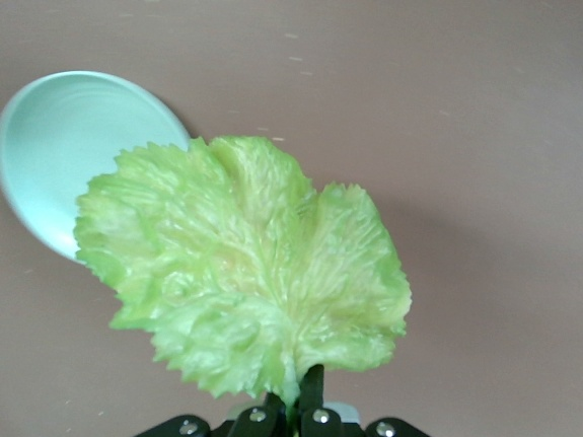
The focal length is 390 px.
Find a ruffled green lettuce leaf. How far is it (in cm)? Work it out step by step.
Pixel: (260, 278)
Edge pixels: (113, 318), (373, 205)
Size in pixels = sqrt((373 - 113)^2 + (318 - 205)^2) = 283 px
Actual size: about 10.1 cm
Distance from the camera = focal length * actual size / size in pixels = 390 * 10.1 / 283 = 13.9 cm
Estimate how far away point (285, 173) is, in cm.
15.0
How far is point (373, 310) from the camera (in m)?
0.143
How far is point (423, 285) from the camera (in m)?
0.458
